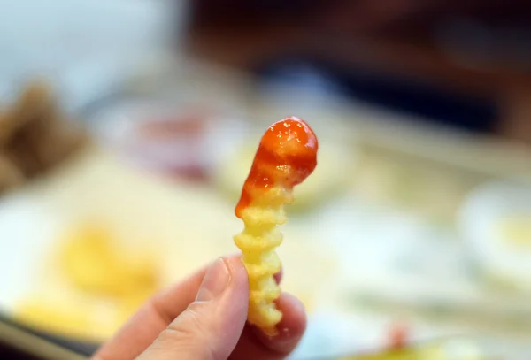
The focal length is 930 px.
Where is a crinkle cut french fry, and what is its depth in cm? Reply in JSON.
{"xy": [268, 210], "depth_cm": 26.9}
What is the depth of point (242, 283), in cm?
26.8
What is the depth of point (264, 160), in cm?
26.7
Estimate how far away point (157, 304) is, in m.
0.310
